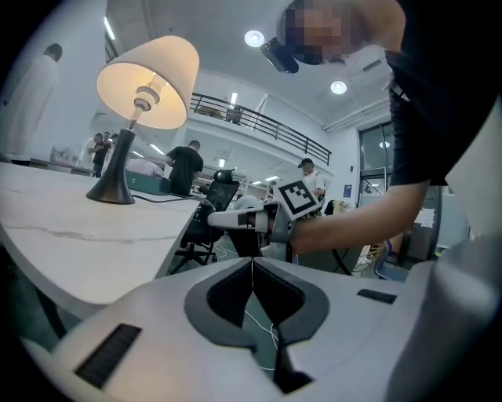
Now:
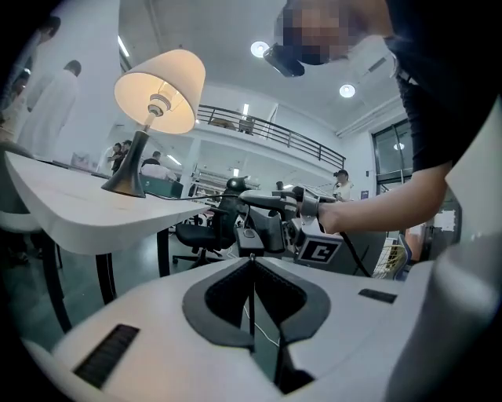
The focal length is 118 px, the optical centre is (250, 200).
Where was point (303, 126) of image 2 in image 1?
[292, 118]
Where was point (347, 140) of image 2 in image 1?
[334, 135]
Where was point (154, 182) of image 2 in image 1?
[141, 179]
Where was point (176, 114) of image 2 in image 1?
[163, 106]
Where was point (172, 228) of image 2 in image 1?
hidden
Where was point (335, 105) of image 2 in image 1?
[325, 100]
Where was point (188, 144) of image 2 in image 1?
[173, 133]
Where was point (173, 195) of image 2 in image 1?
[162, 191]
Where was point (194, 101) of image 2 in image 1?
[186, 94]
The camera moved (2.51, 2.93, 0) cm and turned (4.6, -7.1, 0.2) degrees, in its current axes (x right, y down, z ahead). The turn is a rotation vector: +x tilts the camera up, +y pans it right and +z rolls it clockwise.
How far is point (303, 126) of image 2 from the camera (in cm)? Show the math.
Same point in image 1: (292, 118)
Lens distortion: too large to triangulate
Depth ≈ 381.0 cm
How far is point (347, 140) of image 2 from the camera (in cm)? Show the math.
Same point in image 1: (334, 135)
Lens distortion: too large to triangulate
Depth ≈ 388.4 cm
